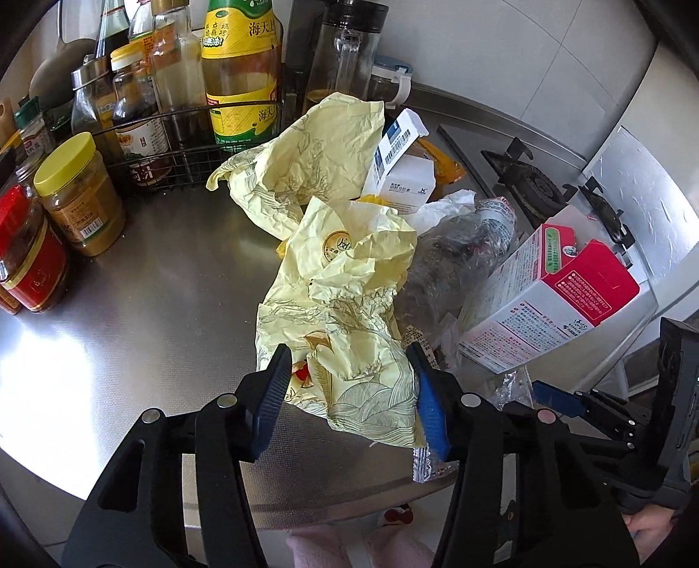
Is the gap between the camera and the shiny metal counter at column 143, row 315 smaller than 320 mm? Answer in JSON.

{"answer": true}

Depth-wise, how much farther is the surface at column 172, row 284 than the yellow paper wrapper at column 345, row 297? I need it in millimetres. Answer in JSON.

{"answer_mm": 85}

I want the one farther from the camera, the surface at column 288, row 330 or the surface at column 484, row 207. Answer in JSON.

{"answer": "surface at column 484, row 207"}

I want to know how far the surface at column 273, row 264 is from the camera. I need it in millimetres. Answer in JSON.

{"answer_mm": 220}

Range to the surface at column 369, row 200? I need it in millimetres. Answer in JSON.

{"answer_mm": 197}

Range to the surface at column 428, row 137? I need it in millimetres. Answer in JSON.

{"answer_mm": 404}

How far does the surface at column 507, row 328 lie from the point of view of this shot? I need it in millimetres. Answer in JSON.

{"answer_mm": 159}

